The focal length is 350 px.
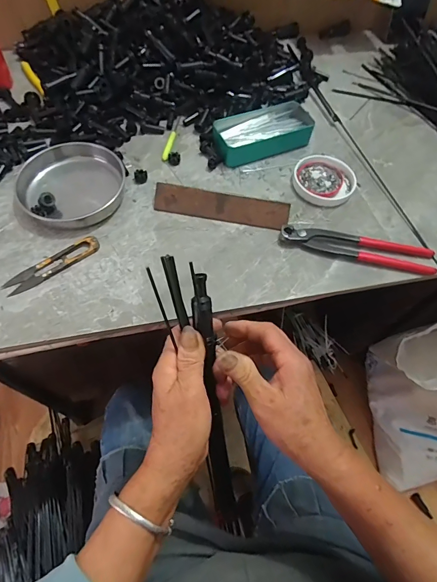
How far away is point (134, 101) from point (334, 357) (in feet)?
3.12

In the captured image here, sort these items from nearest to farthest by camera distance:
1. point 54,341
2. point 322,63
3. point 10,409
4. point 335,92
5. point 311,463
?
point 311,463, point 54,341, point 335,92, point 322,63, point 10,409

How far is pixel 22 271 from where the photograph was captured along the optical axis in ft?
1.36

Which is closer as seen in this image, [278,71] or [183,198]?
[183,198]

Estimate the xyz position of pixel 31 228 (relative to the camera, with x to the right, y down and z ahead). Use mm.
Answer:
(-245, -82, 448)

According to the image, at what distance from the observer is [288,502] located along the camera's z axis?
47.0 cm

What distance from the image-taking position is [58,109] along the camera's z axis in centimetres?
55.4

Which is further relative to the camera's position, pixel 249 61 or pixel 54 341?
pixel 249 61

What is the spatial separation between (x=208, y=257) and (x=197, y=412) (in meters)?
0.22

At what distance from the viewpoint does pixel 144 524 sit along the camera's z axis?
264 millimetres

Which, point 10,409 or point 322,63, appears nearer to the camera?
point 322,63

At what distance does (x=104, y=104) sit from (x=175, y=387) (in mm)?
475

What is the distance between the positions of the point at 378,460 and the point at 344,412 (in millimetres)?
162

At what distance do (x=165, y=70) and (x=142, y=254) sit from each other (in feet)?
1.18

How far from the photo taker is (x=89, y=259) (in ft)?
1.41

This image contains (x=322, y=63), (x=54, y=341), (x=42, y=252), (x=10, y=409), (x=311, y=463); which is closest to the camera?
(x=311, y=463)

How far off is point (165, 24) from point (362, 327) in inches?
32.33

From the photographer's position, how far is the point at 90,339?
0.39 m

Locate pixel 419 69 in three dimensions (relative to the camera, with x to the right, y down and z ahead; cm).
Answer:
(37.9, -41.9, 65.5)

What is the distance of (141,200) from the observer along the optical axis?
19.15 inches

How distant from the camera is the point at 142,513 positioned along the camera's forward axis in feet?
0.87

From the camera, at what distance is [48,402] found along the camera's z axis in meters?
0.85

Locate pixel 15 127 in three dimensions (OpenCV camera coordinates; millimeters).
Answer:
(-319, -257, 537)
